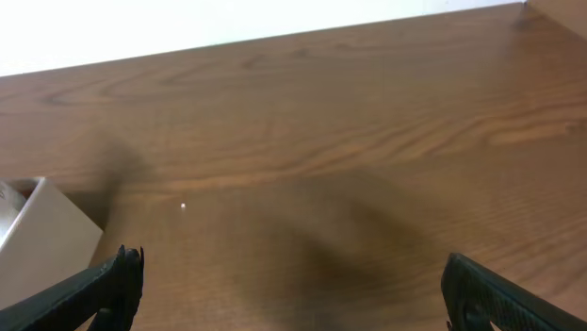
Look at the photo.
What's the distance from my viewpoint to the point at (x=378, y=133)? Roughly is fine. Approx. 384mm.
As seen in the photo, which lies farther from the camera: the point at (x=476, y=16) or the point at (x=241, y=210)? The point at (x=476, y=16).
Work out whether the point at (x=173, y=256) or the point at (x=259, y=53) is the more distant one. The point at (x=259, y=53).
Camera distance of the point at (x=138, y=82)? Roughly is fine. Approx. 508mm.
how far away is the point at (x=78, y=270) from the camera in this shot
Roughly is fine. Approx. 280mm.
